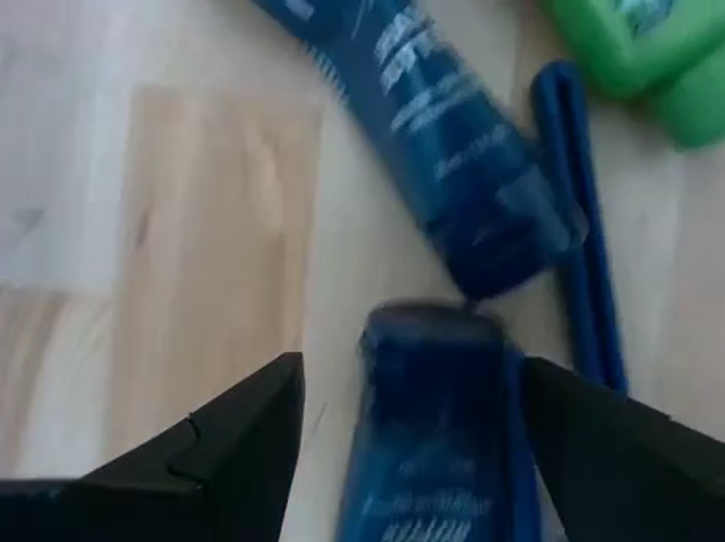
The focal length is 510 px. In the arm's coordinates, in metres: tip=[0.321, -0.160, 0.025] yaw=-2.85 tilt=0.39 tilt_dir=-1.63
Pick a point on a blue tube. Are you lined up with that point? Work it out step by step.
Blue tube: at (434, 440)
Where the gripper would land: (414, 375)
Error right in the picture ≈ 0.003 m
Error up in the picture ≈ -0.012 m
Picture right, in the arm's axes = (cos(yaw), sin(yaw)) = (cos(-2.85), sin(-2.85)) = (-0.958, -0.287)
Picture up, in the arm's axes = (-sin(yaw), cos(yaw)) = (0.287, -0.958)
Move = error right × picture right + error up × picture up = 0.003 × (-0.958, -0.287) + (-0.012) × (0.287, -0.958) = (-0.006, 0.011) m
Goal = tip + move = (0.321, -0.160) + (-0.006, 0.011) = (0.315, -0.149) m
Distance to move = √((-0.006)² + 0.011²) = 0.013 m
Lined up (within 0.02 m)? 0.013 < 0.02, so yes
